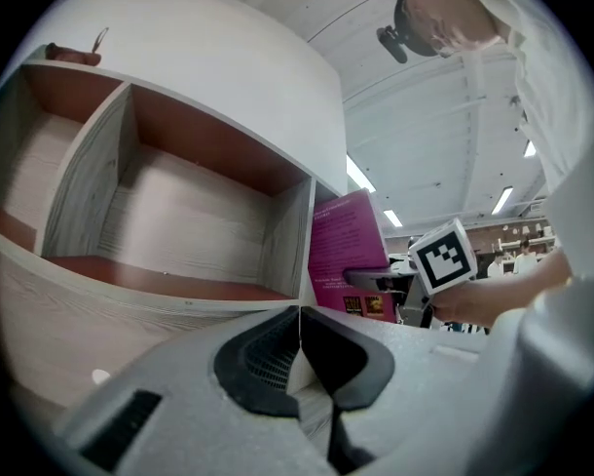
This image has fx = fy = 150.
Please compare point (422,189) and point (298,241) and say which is nearer to the camera.
Answer: point (298,241)
Please compare point (349,120) and point (425,225) and say which is nearer to the camera.
Answer: point (349,120)
Please compare point (326,141) and point (371,127) and say which is nearer to the camera.
Answer: point (326,141)
Please report the distance between the lens and point (293,262). Report lengths in metres. Just the number.
Answer: 0.23
Roughly how far is point (326,141) from point (298,241) in the actual scene (metres)? Just the number.
Answer: 0.54
What is the distance between point (371,127) and point (425,225), measured point to point (metres)? Just the number.
Answer: 3.96
Tell me the distance between point (422,189) and point (293,262). Report lengths in metres. Just the number.
Answer: 3.60
